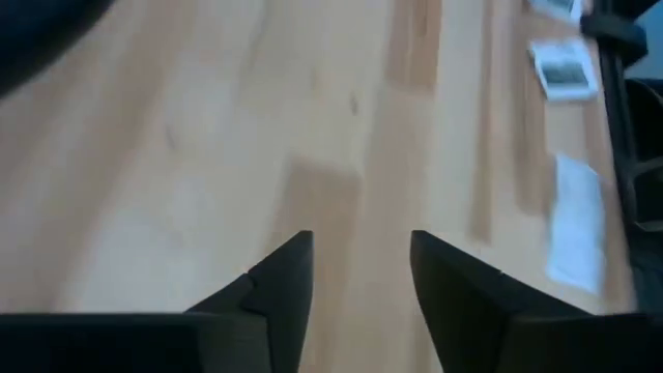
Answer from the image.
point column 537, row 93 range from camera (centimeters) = 27
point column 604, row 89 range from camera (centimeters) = 28
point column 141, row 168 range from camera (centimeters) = 21
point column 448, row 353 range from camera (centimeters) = 8
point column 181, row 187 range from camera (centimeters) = 21
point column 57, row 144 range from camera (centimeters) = 20
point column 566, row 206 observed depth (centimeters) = 24
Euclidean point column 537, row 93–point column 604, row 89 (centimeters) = 7
